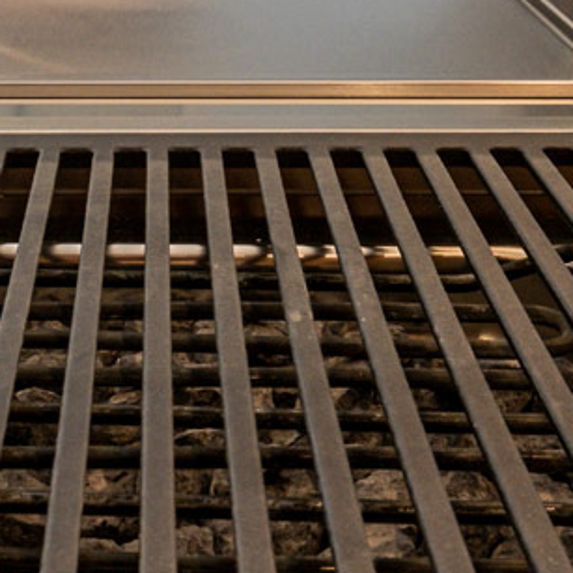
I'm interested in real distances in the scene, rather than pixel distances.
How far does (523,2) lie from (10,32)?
303mm

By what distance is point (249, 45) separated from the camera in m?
0.67

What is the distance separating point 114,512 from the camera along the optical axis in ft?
1.15

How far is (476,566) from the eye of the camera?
335 mm

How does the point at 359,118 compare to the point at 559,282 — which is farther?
the point at 359,118

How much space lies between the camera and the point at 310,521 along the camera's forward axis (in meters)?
0.35

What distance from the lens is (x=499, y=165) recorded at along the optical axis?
1.75 feet

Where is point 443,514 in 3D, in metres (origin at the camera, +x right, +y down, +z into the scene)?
(0.04, 0.05, 0.32)

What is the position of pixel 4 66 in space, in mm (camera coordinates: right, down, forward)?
(-139, -109, 634)

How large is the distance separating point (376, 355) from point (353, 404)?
0.13 meters

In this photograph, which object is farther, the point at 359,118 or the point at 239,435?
the point at 359,118

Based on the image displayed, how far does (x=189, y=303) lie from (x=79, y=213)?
128 mm

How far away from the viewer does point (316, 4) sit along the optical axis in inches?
29.4

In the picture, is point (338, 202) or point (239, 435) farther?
point (338, 202)

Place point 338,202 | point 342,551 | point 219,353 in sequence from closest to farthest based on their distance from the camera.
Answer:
point 342,551 < point 219,353 < point 338,202

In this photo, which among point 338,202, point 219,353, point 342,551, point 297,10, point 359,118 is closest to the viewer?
point 342,551

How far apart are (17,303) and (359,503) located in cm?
13

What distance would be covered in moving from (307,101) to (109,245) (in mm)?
169

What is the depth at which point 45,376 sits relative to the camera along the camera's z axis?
1.26ft

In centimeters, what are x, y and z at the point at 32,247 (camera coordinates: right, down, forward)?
(-9, -1, 44)

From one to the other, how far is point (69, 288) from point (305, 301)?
109 millimetres

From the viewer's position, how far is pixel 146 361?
1.24ft

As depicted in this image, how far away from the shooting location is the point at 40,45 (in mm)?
666
